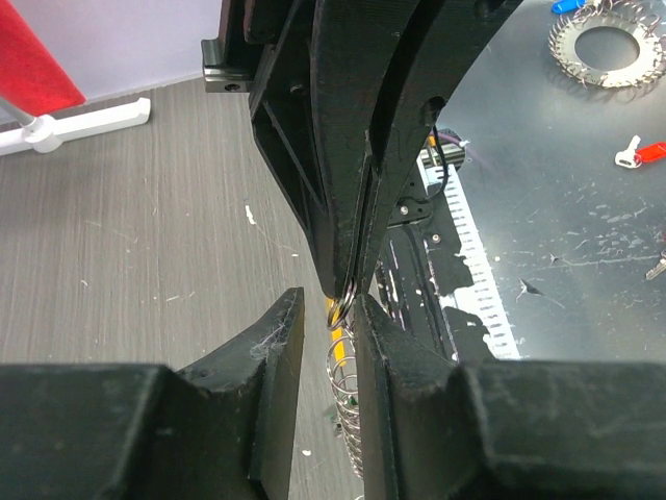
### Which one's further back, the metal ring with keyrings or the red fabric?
metal ring with keyrings

